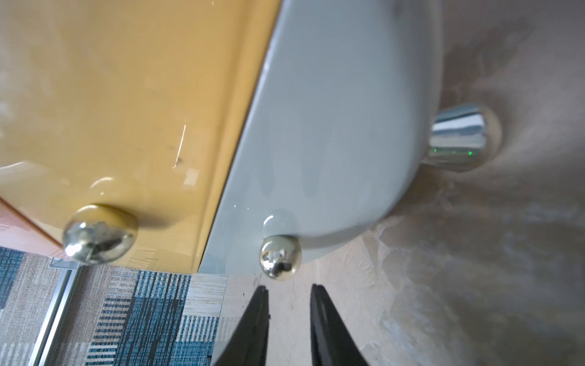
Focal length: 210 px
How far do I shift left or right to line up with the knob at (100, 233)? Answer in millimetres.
left 59
